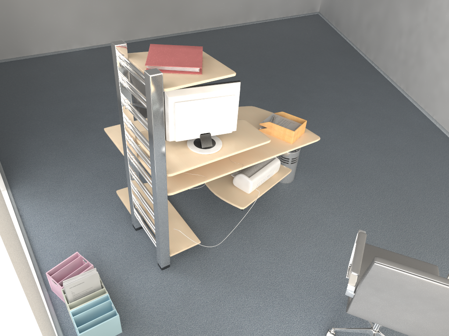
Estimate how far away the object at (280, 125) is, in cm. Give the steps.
Edges: (264, 119), (303, 134)
Actual span ≈ 33.2 cm
Span in pixels = √((303 - 264)² + (134 - 119)²) = 42 px
Focal length ≈ 390 px
Depth = focal length × actual span / span in pixels = 390 × 33.2 / 42 = 308.3 cm
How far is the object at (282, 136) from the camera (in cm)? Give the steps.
Edges: (259, 130), (304, 131)
Actual span ≈ 36.8 cm
Span in pixels = √((304 - 259)² + (131 - 130)²) = 45 px
Depth = focal length × actual span / span in pixels = 390 × 36.8 / 45 = 318.9 cm
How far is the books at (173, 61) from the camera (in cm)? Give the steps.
Edges: (146, 58), (202, 60)
Actual span ≈ 33.0 cm
Span in pixels = √((202 - 146)² + (60 - 58)²) = 56 px
Depth = focal length × actual span / span in pixels = 390 × 33.0 / 56 = 229.8 cm
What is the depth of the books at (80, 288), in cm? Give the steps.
Edges: (65, 292), (99, 278)
Actual span ≈ 24.3 cm
Span in pixels = √((99 - 65)² + (292 - 278)²) = 37 px
Depth = focal length × actual span / span in pixels = 390 × 24.3 / 37 = 256.1 cm
